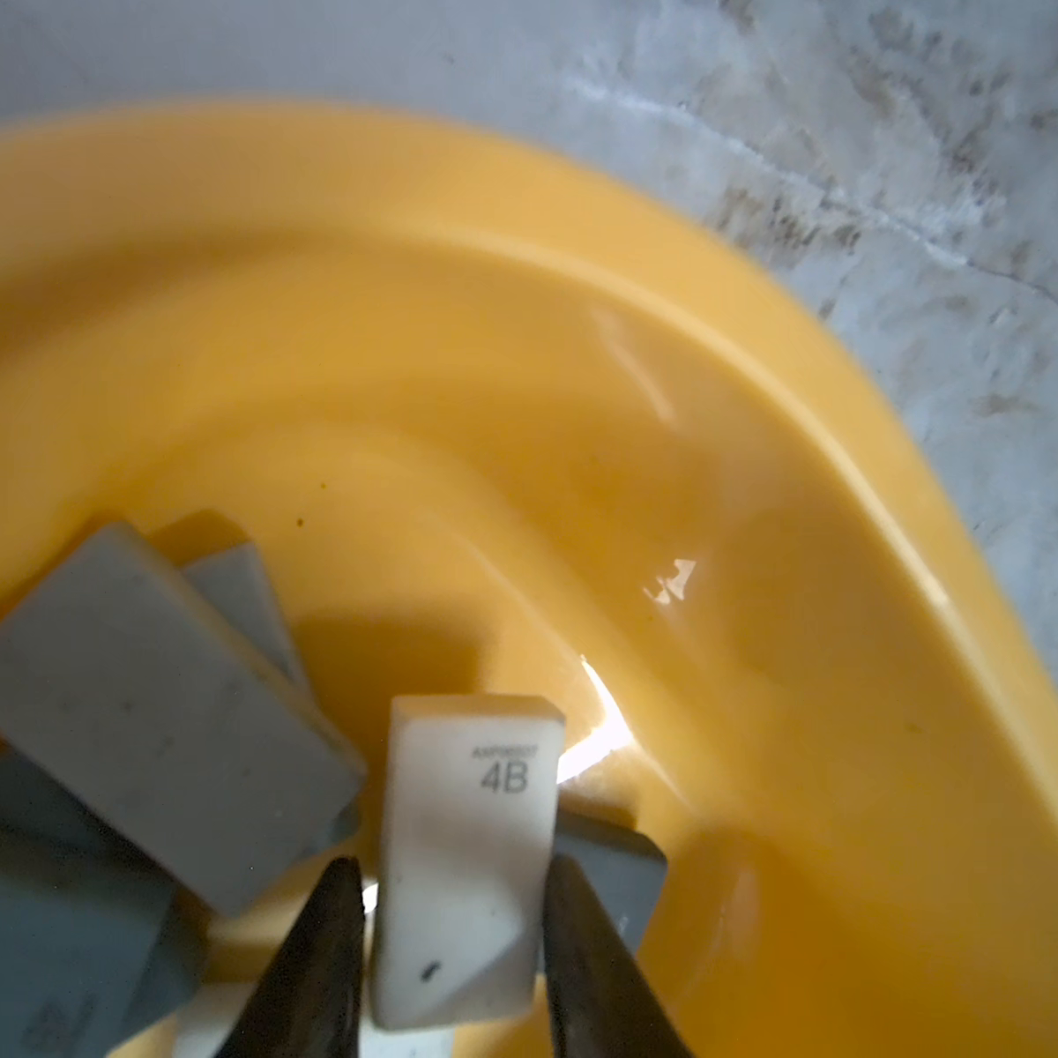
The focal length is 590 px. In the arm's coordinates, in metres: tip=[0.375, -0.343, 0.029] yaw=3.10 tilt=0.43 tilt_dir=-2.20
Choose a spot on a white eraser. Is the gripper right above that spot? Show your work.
White eraser: at (467, 825)
Where the gripper would land: (457, 887)
Gap right in the picture ≈ -0.002 m
Gap up in the picture ≈ 0.015 m
Picture right, in the arm's axes = (cos(yaw), sin(yaw)) = (cos(3.10), sin(3.10)) = (-0.999, 0.042)
Picture up, in the arm's axes = (-sin(yaw), cos(yaw)) = (-0.042, -0.999)
Move = gap right × picture right + gap up × picture up = -0.002 × (-0.999, 0.042) + 0.015 × (-0.042, -0.999) = (0.001, -0.015) m
New position = tip + move = (0.375, -0.343) + (0.001, -0.015) = (0.376, -0.358) m
Length of the move = √(0.001² + (-0.015)²) = 0.015 m
Lined up (within 0.02 m)? 0.015 < 0.02, so yes
